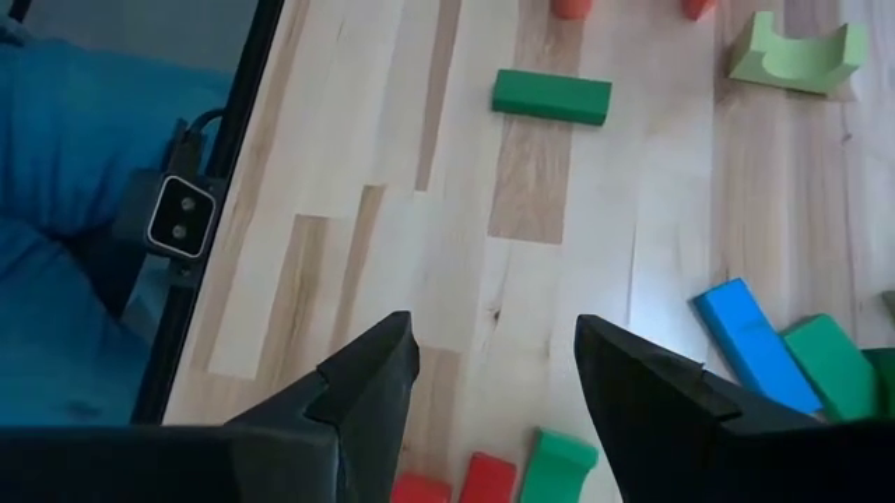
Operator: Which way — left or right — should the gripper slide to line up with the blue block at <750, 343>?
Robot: right
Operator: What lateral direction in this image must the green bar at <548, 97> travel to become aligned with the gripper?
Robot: left
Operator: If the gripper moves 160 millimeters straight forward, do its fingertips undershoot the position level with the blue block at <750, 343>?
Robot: no
